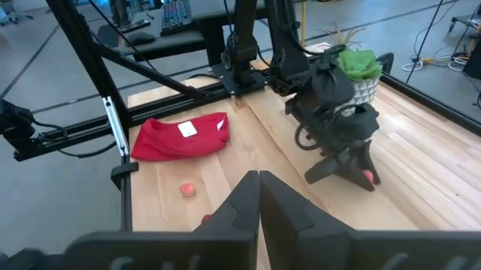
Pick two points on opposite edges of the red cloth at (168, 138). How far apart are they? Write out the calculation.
Actual size ≈ 22.3 cm
Endpoints: (135, 141), (228, 133)
Size in pixels = √((228 − 135)² + (141 − 133)²) = 93 px
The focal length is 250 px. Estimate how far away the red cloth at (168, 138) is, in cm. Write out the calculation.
Depth = focal length × actual size / size in pixels = 250 × 22.3 / 93 = 59.9 cm
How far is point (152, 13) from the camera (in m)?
1.30
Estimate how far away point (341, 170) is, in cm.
44.9
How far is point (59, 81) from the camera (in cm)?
291.4
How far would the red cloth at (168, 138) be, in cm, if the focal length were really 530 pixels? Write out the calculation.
Depth = focal length × actual size / size in pixels = 530 × 22.3 / 93 = 127.1 cm
